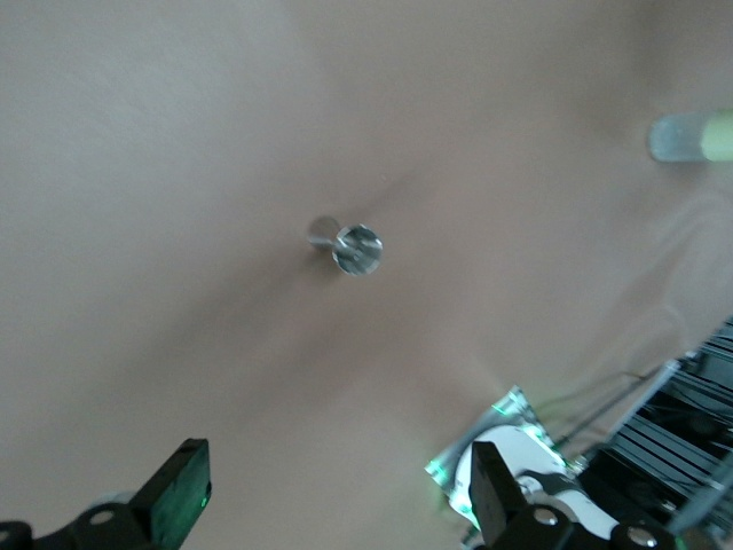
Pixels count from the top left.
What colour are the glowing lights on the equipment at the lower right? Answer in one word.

Green

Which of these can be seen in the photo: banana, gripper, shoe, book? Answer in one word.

Gripper

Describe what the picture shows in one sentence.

A small shiny metallic object sits in the middle of a plain pale surface, with dark gripper fingers at the bottom edge, a pale green and translucent object at the right, and some equipment with green lights at the lower right.

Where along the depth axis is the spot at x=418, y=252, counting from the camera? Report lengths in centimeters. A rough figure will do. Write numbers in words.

Fifty-eight centimetres.

